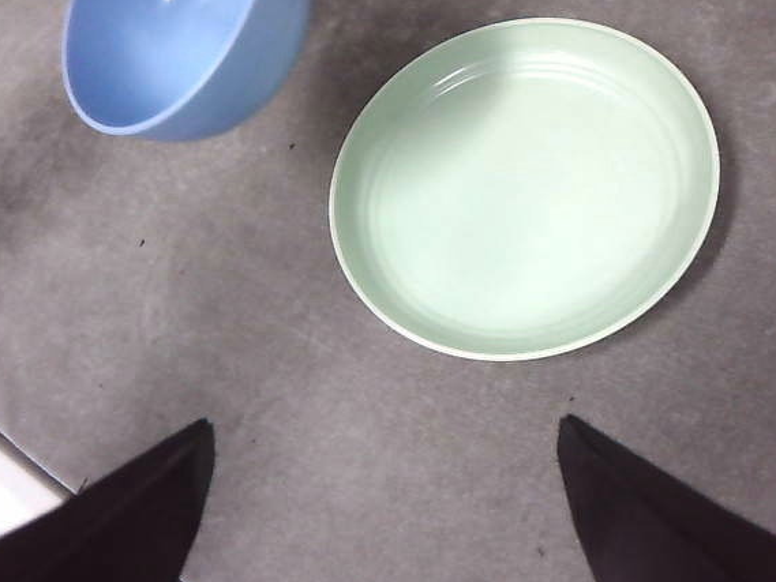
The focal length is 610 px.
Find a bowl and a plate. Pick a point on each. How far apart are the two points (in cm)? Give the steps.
Bowl: pixel (186, 47), depth ≈ 33.2 cm
Plate: pixel (525, 190), depth ≈ 34.0 cm
Offset in the image plane ≈ 19.9 cm
Depth offset = 34.0 - 33.2 = 0.8 cm
Straight-line distance = √(offset in the image plane² + depth offset²) = √(19.9² + 0.8²) = 19.9 cm
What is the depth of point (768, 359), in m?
0.279
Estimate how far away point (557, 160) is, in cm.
34.0
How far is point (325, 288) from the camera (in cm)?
36.5
